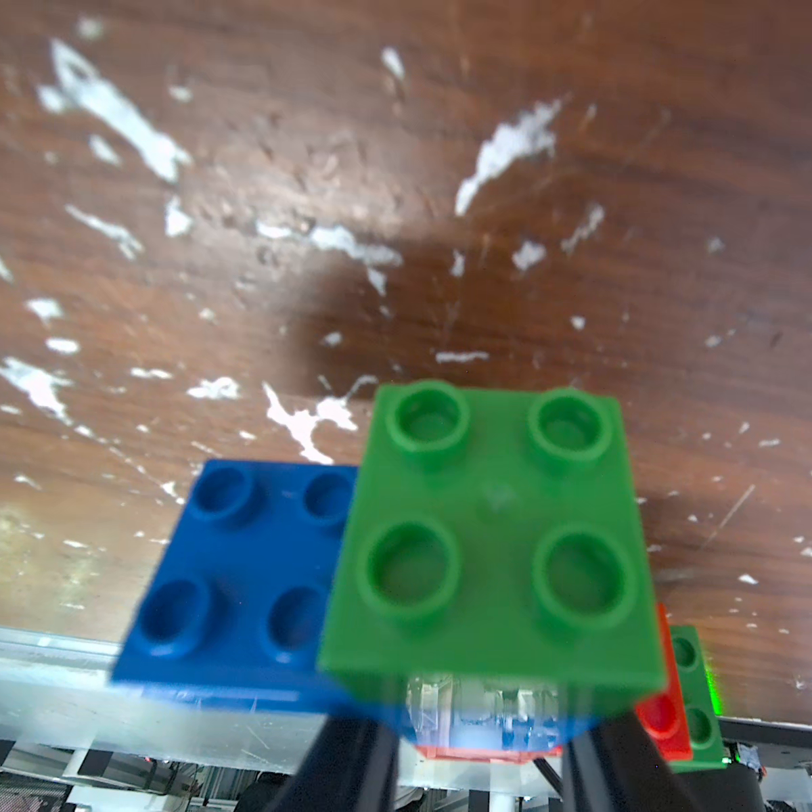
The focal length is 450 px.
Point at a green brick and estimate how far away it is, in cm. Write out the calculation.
Position in the image: (495, 576)
Edge pixels: (345, 536), (646, 558)
Apparent span = sqrt((646 - 345)**2 + (558 - 536)**2) = 302 px
True span ~ 3.4 cm
Distance = focal length * true span / apparent span = 450 * 3.4 / 302 = 5.1 cm
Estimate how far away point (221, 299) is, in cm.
8.1
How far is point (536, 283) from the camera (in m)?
0.075
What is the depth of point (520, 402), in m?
0.064
